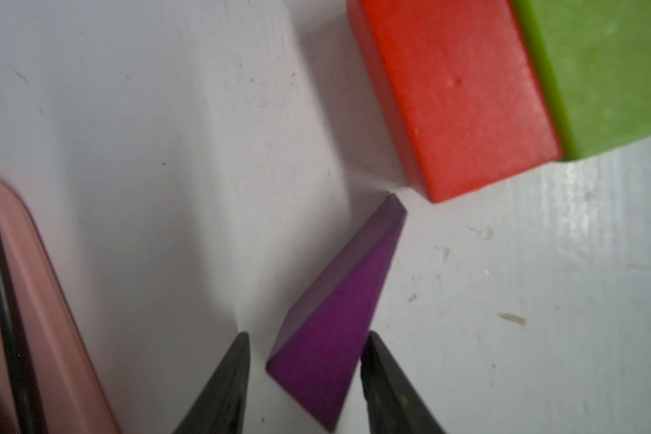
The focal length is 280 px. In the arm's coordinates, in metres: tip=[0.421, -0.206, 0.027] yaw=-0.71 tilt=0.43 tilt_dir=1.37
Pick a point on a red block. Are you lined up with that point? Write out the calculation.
Red block: pixel (449, 67)
Where the gripper would land: (306, 341)
Gap right in the picture ≈ 0.038 m
Gap up in the picture ≈ 0.077 m
Picture right, in the arm's axes = (cos(yaw), sin(yaw)) = (cos(-0.71), sin(-0.71)) = (0.758, -0.652)
Picture up, in the arm's axes = (-sin(yaw), cos(yaw)) = (0.652, 0.758)
Move = gap right × picture right + gap up × picture up = 0.038 × (0.758, -0.652) + 0.077 × (0.652, 0.758) = (0.079, 0.034) m
Target = tip + move = (0.421, -0.206) + (0.079, 0.034) = (0.500, -0.172) m
Length of the move = √(0.079² + 0.034²) = 0.086 m
Lined up (within 0.02 m)? 0.086 ≥ 0.02, so no
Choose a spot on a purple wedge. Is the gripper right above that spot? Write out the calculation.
Purple wedge: pixel (331, 328)
Where the gripper would land: (306, 341)
Gap right in the picture ≈ 0.010 m
Gap up in the picture ≈ 0.016 m
Picture right, in the arm's axes = (cos(yaw), sin(yaw)) = (cos(-0.71), sin(-0.71)) = (0.758, -0.652)
Picture up, in the arm's axes = (-sin(yaw), cos(yaw)) = (0.652, 0.758)
Move = gap right × picture right + gap up × picture up = 0.010 × (0.758, -0.652) + 0.016 × (0.652, 0.758) = (0.018, 0.006) m
Target = tip + move = (0.421, -0.206) + (0.018, 0.006) = (0.439, -0.200) m
Length of the move = √(0.018² + 0.006²) = 0.019 m
Lined up (within 0.02 m)? 0.019 < 0.02, so yes
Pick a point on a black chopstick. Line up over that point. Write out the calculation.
Black chopstick: pixel (6, 328)
Where the gripper would land: (306, 341)
Gap right in the picture ≈ -0.137 m
Gap up in the picture ≈ -0.012 m (measured parallel to the ground, though from here the point appears above the landing spot)
Picture right, in the arm's axes = (cos(yaw), sin(yaw)) = (cos(-0.71), sin(-0.71)) = (0.758, -0.652)
Picture up, in the arm's axes = (-sin(yaw), cos(yaw)) = (0.652, 0.758)
Move = gap right × picture right + gap up × picture up = -0.137 × (0.758, -0.652) + (-0.012) × (0.652, 0.758) = (-0.112, 0.080) m
Target = tip + move = (0.421, -0.206) + (-0.112, 0.080) = (0.309, -0.126) m
Length of the move = √((-0.112)² + 0.080²) = 0.138 m
Lined up already (within 0.02 m)? 0.138 ≥ 0.02, so no
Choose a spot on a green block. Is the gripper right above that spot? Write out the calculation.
Green block: pixel (610, 45)
Where the gripper would land: (306, 341)
Gap right in the picture ≈ 0.068 m
Gap up in the picture ≈ 0.079 m
Picture right, in the arm's axes = (cos(yaw), sin(yaw)) = (cos(-0.71), sin(-0.71)) = (0.758, -0.652)
Picture up, in the arm's axes = (-sin(yaw), cos(yaw)) = (0.652, 0.758)
Move = gap right × picture right + gap up × picture up = 0.068 × (0.758, -0.652) + 0.079 × (0.652, 0.758) = (0.103, 0.016) m
Target = tip + move = (0.421, -0.206) + (0.103, 0.016) = (0.524, -0.190) m
Length of the move = √(0.103² + 0.016²) = 0.104 m
Lined up (within 0.02 m)? 0.104 ≥ 0.02, so no
